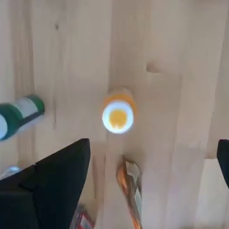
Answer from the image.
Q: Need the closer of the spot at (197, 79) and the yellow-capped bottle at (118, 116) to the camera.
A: the yellow-capped bottle at (118, 116)
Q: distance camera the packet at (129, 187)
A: 21.2 centimetres
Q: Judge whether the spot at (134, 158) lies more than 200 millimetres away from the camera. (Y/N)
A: Y
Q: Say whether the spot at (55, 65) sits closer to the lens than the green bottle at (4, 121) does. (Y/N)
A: N
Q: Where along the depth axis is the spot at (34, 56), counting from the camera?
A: 26.5 centimetres
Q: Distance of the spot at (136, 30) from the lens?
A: 24.9 centimetres
